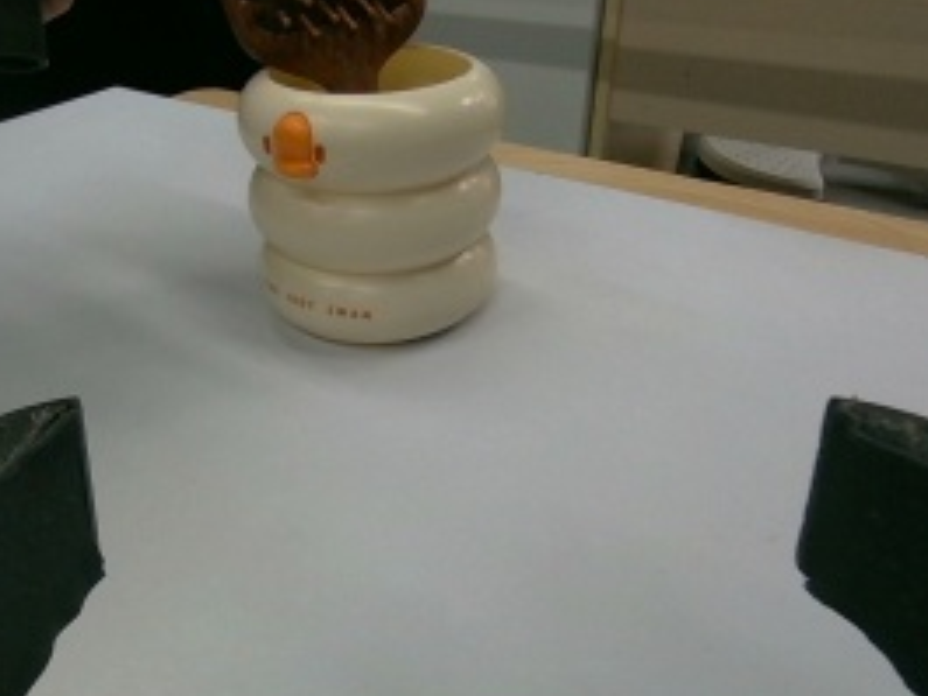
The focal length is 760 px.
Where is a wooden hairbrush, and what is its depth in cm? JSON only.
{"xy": [323, 15], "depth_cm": 28.0}
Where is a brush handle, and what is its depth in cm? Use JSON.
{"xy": [8, 43], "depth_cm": 25.2}
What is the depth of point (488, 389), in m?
0.285
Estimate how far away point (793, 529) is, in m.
0.223
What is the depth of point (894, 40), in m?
1.144
